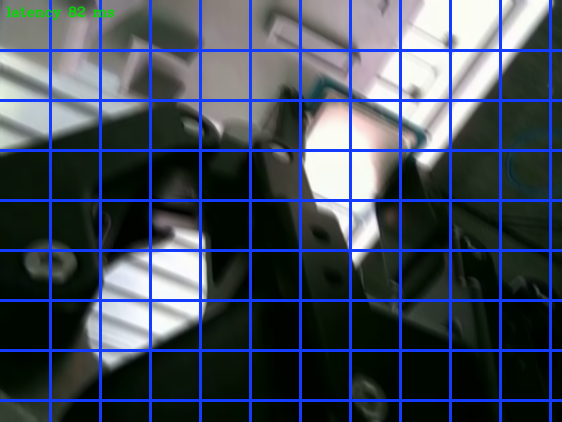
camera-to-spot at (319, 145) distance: 149 millimetres
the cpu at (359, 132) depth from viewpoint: 146 millimetres
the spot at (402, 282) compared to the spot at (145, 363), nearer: the spot at (145, 363)
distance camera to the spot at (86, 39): 188 millimetres
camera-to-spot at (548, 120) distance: 1201 millimetres
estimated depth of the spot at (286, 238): 87 millimetres
